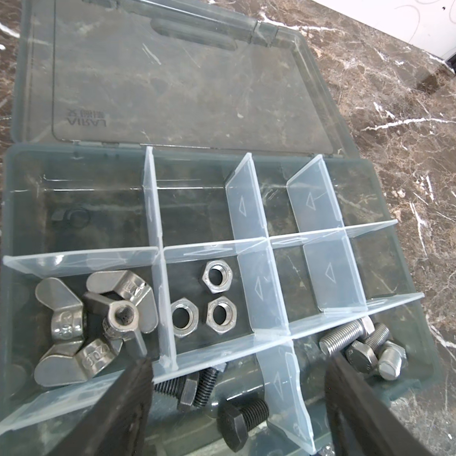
In this photo, is the gripper on the right or the left side of the lid?
right

Regarding the picture, is the silver nut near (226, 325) down or up from the lid?
down

